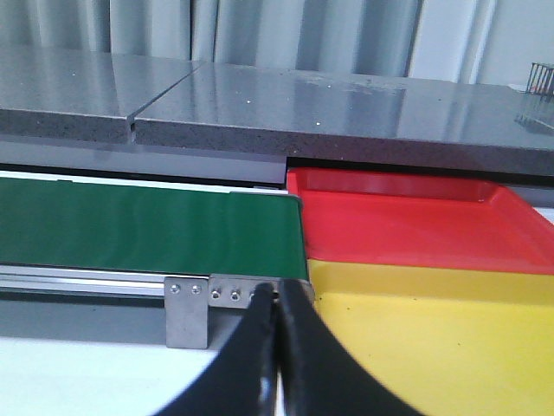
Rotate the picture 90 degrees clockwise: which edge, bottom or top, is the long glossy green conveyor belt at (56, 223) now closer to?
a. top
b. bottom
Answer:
a.
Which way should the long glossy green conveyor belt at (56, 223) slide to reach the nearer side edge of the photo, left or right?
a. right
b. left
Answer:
b.
